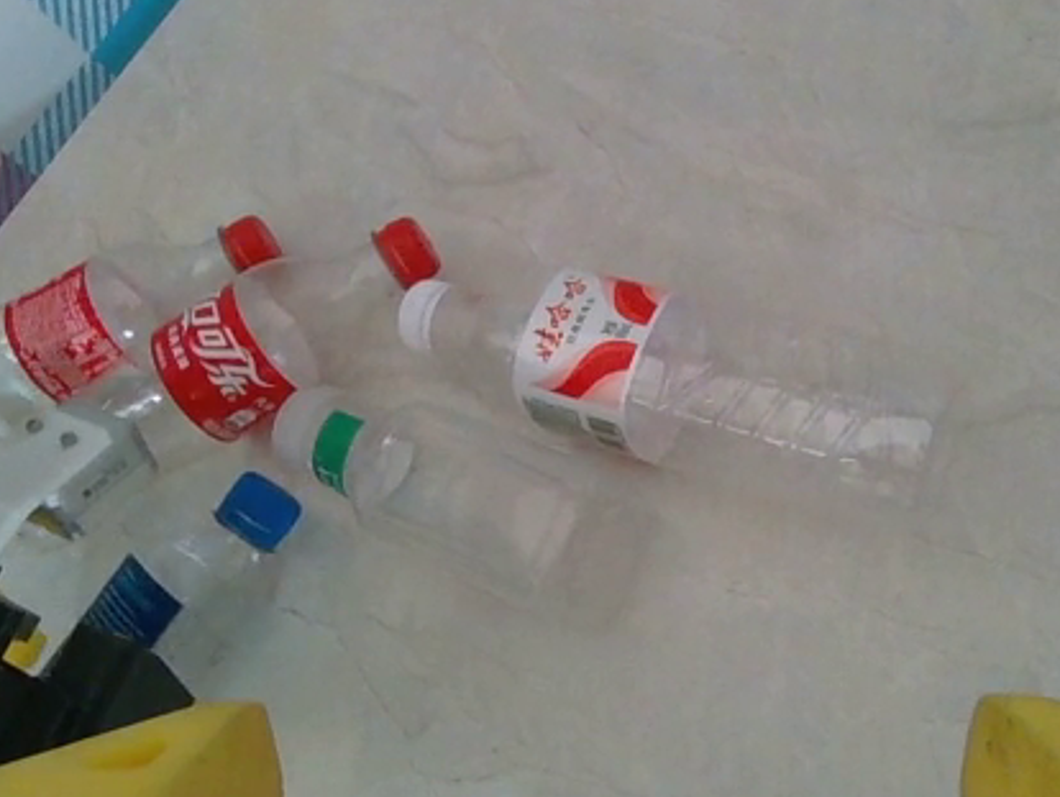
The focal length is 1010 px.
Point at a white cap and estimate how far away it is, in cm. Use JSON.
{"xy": [423, 298], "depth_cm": 42.2}
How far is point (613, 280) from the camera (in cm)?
38.3
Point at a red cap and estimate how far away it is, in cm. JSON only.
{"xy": [405, 252], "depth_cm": 44.4}
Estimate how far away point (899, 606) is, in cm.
35.7
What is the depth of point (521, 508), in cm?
36.2
